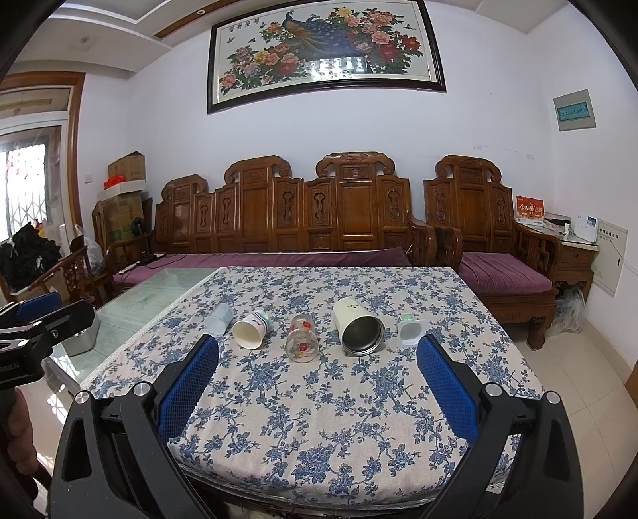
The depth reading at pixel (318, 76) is 1.35 meters.
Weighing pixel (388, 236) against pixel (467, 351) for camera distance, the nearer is pixel (467, 351).
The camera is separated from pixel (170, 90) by 1.53 meters.
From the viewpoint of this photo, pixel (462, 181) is 1.37 meters away.
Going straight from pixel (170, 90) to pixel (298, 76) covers 1.28 meters.
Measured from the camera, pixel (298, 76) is 1.37 meters away.
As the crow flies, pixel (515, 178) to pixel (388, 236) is 1.13 meters.
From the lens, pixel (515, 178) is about 1.27 meters away.
